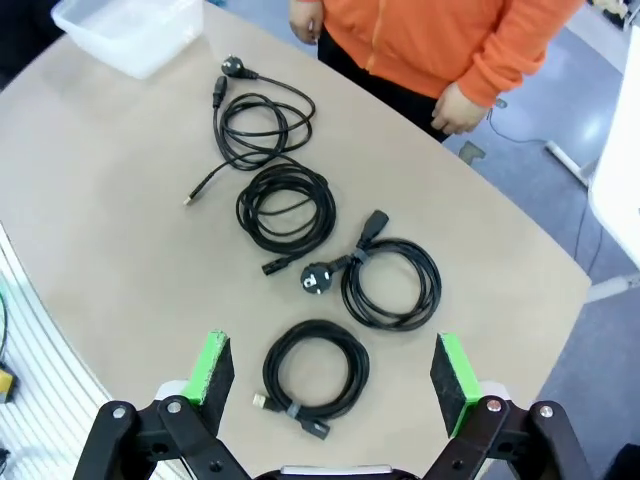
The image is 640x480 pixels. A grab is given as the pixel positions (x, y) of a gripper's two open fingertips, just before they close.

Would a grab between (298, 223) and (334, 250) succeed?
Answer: Yes

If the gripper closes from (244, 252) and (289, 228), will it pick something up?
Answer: Yes

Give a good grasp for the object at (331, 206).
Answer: [[285, 199], [290, 221]]

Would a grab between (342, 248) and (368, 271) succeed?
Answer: Yes

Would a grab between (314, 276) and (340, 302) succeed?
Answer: No

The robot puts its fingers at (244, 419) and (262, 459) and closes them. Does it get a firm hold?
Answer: No

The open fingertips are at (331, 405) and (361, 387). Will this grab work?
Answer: No

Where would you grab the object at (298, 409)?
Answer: [[329, 383], [348, 422]]

